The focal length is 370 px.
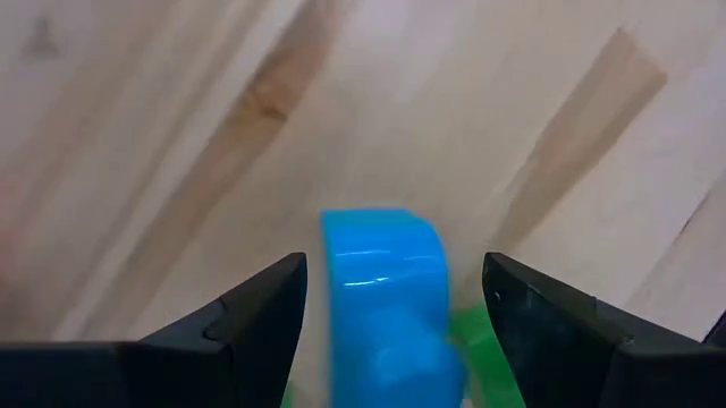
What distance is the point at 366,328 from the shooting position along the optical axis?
97mm

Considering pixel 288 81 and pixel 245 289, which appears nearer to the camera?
pixel 245 289

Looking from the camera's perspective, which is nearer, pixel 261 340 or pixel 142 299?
pixel 261 340

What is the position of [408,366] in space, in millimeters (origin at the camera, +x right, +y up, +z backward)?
(11, -41, -95)

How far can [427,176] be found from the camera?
133 millimetres

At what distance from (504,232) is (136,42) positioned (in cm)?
14.0

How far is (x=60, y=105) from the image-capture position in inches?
4.14

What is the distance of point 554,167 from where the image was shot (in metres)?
0.143

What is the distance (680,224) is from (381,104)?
14.6 centimetres

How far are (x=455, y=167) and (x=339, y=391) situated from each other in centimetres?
8.4

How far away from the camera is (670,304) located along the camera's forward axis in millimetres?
170

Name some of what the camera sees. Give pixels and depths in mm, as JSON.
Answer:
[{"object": "blue block", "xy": [383, 297], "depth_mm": 98}]

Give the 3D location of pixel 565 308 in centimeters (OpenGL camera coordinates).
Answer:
(3.9, -2.0, -7.1)

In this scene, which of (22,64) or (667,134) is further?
(667,134)

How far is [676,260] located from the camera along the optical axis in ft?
0.543

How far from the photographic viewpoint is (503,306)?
0.306 feet

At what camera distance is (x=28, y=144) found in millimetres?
105

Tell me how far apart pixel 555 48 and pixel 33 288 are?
193 millimetres
